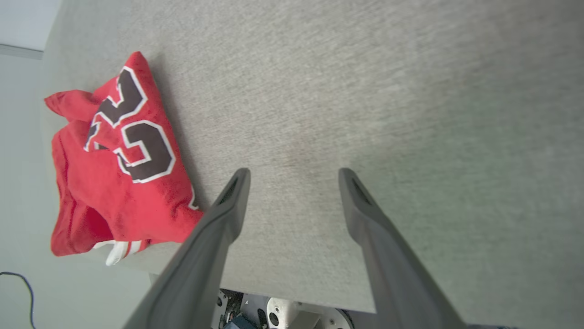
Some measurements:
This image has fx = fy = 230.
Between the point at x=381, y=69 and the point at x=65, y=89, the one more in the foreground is the point at x=381, y=69.
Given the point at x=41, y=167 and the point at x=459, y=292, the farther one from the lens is the point at x=41, y=167.
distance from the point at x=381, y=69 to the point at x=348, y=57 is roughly 17 millimeters
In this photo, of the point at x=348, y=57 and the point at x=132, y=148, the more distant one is the point at x=132, y=148.
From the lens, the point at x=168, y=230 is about 173 millimeters away.
